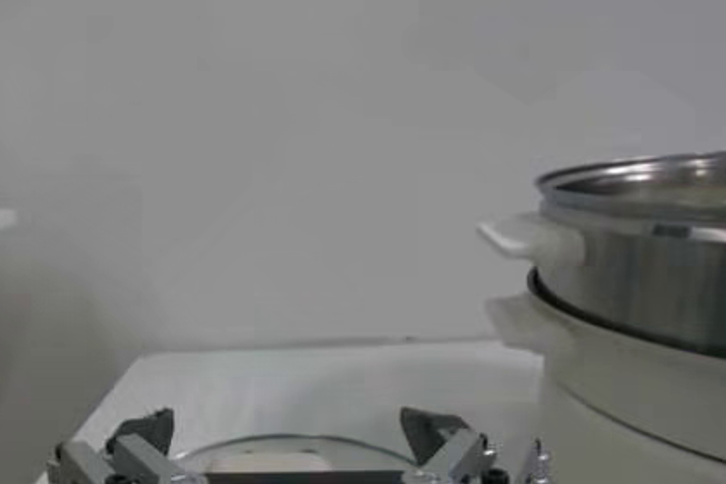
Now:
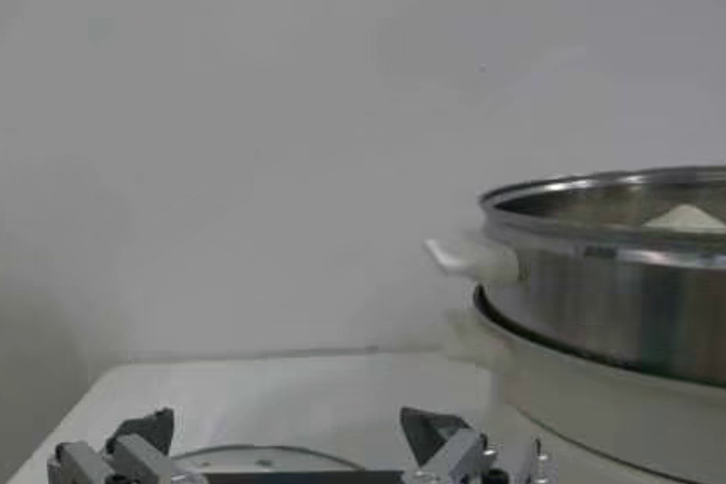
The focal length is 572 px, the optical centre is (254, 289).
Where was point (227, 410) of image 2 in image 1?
[262, 398]
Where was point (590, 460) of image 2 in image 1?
[658, 450]
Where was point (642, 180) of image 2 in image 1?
[708, 164]
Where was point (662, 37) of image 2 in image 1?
[722, 12]
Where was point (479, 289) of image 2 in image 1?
[534, 274]
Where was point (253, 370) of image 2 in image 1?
[286, 359]
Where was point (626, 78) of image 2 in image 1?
[680, 57]
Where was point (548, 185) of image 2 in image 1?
[608, 169]
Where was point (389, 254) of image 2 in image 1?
[427, 242]
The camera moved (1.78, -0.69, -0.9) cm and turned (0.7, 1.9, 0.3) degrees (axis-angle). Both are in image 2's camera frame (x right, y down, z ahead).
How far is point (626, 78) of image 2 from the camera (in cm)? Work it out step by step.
Same point in image 1: (680, 57)
Lens distortion: small
Corrected for the turn = (680, 57) rotated by (-0.7, -1.9, -0.3) degrees = (648, 68)
Disparity in x = 648 − 626 = 22 px
Pixels from centre = 648 − 254 = 394 px
Depth = (focal length × move right − pixels from centre × move ahead) / disparity = (572 × 1.78 − 394 × (-0.9)) / 22 = (1018.16 − (-354.6)) / 22 = 1372.76 / 22 = 62.4 cm
